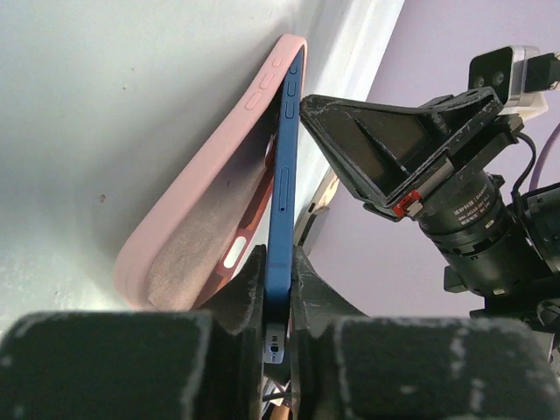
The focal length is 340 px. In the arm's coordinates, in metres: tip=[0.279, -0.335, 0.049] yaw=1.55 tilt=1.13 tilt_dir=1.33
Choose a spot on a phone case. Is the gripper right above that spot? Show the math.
Phone case: pixel (202, 227)
Spot straight below the gripper: (210, 222)
Gap right in the picture ≈ -0.005 m
Gap up in the picture ≈ 0.004 m
Picture right, in the arm's axes = (cos(yaw), sin(yaw)) = (cos(1.55), sin(1.55)) = (0.021, 1.000)
Picture up, in the arm's axes = (-sin(yaw), cos(yaw)) = (-1.000, 0.021)
Move = gap right × picture right + gap up × picture up = -0.005 × (0.021, 1.000) + 0.004 × (-1.000, 0.021) = (-0.004, -0.005) m
New position = tip + move = (0.279, -0.335) + (-0.004, -0.005) = (0.275, -0.340) m
Distance to move = √((-0.004)² + (-0.005)²) = 0.006 m
Lined up (within 0.02 m)? 0.006 < 0.02, so yes
